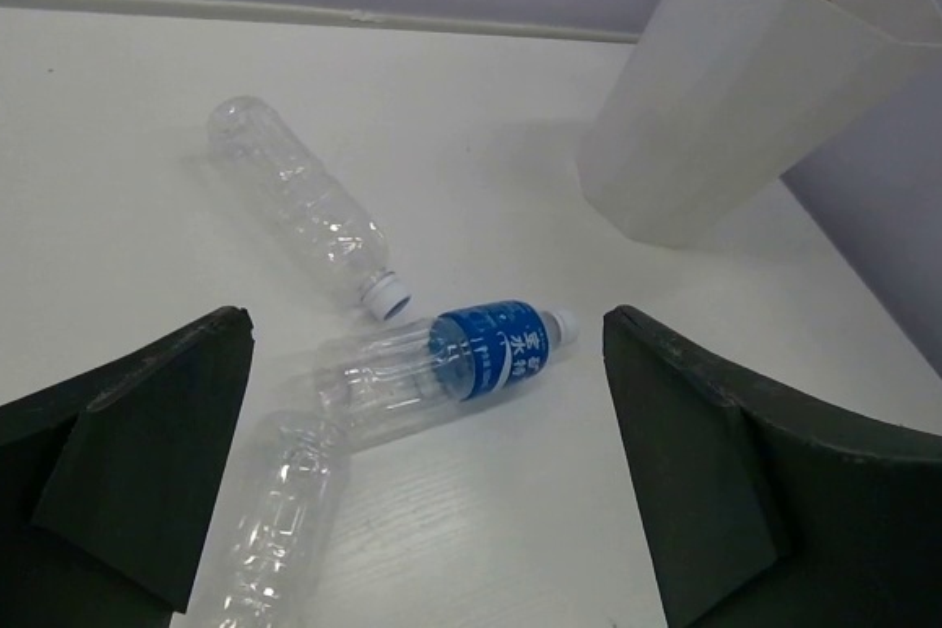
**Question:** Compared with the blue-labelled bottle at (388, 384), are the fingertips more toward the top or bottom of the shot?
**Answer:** top

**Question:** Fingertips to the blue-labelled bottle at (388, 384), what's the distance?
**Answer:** approximately 32.1 cm

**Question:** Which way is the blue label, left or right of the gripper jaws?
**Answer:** right

